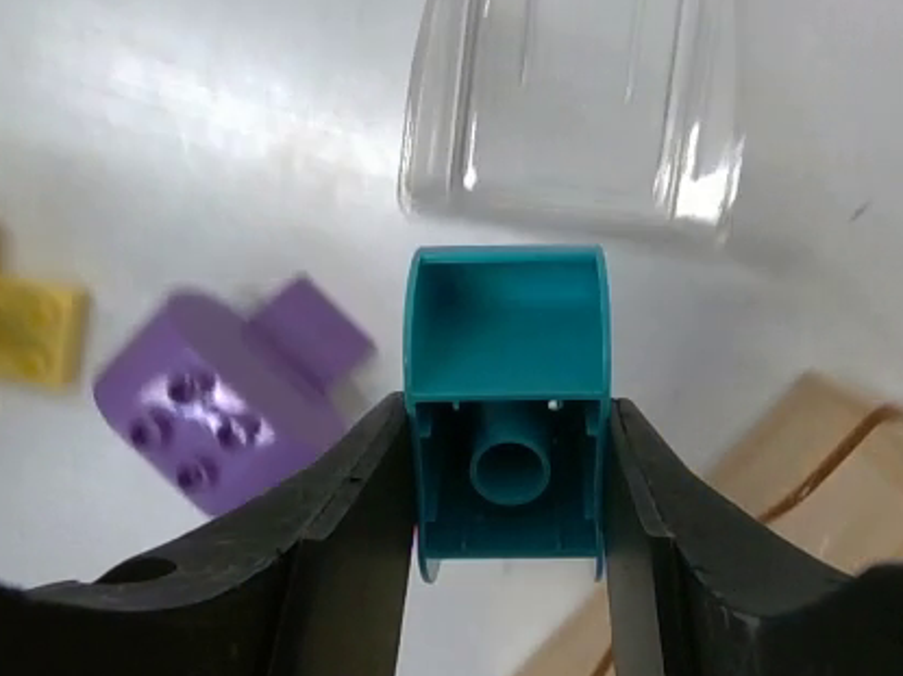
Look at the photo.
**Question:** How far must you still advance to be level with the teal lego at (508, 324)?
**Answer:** 0.005 metres ahead.

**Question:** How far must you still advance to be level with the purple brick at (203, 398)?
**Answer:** 0.037 metres ahead.

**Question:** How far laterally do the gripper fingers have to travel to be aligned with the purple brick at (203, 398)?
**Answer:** 0.079 metres to the left to line up with the purple brick at (203, 398).

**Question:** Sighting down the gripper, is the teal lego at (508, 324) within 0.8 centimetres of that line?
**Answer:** No

